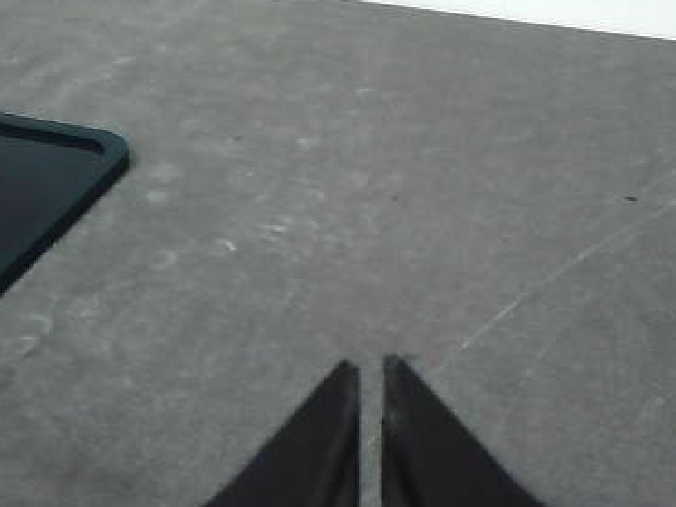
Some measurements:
Tell me which of the point at (236,124) and the point at (466,26) sits nearer to the lens. Format: JSON
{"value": "point at (236,124)"}

Tell me which of the point at (95,469) and the point at (513,212) sits nearer to the lens. Format: JSON
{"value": "point at (95,469)"}

Tell me which of the point at (24,198) and the point at (35,66) sits nearer to the lens. Format: JSON
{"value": "point at (24,198)"}

I need to know: is the point at (551,399) over 30 inches from the camera? Format: JSON
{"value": false}

